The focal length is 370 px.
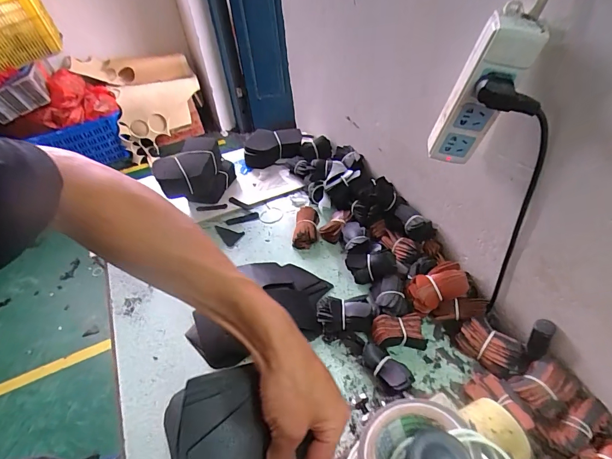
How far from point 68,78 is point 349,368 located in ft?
6.882

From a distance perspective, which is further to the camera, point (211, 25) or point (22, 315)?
point (211, 25)

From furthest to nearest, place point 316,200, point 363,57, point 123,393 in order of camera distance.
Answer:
point 363,57 > point 316,200 > point 123,393

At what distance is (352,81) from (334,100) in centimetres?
10.5

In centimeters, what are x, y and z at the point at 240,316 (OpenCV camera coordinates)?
(-5.3, 7.0, 29.8)

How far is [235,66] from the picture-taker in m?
1.940

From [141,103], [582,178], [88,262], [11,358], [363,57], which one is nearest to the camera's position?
[582,178]

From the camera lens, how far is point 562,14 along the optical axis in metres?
0.341

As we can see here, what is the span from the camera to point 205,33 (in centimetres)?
186.3

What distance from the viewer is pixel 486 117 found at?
41.6 centimetres

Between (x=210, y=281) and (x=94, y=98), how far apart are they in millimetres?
2019

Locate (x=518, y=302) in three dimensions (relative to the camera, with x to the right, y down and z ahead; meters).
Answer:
(0.298, 0.102, 0.516)

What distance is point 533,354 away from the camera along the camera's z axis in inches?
19.34

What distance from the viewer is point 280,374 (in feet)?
0.927

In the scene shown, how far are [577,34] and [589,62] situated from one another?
28 millimetres

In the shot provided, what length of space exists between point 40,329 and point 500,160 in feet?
5.719

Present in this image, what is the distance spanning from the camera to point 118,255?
1.019 ft

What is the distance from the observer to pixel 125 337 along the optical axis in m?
0.575

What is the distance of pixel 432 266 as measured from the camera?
576 mm

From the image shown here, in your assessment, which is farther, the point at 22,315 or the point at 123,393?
the point at 22,315

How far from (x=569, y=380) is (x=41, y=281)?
1.914 metres

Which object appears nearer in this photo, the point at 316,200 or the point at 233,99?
the point at 316,200

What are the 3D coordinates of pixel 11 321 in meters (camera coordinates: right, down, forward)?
(-1.212, 0.378, 1.514)
